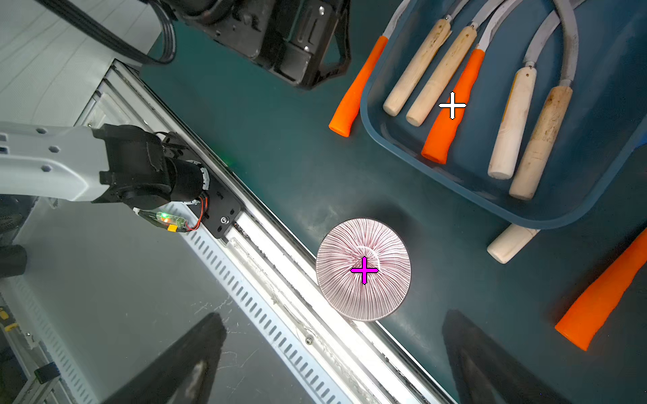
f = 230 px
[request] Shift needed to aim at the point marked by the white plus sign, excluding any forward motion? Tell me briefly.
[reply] Move 15.7 cm to the right and 5.9 cm up.
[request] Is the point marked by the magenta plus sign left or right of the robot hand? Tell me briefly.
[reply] I'm going with right.
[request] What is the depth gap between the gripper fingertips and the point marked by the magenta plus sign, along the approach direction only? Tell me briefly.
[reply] About 17.1 cm along the axis.
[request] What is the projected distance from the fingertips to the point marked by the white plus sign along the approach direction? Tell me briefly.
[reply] Close to 24.5 cm.
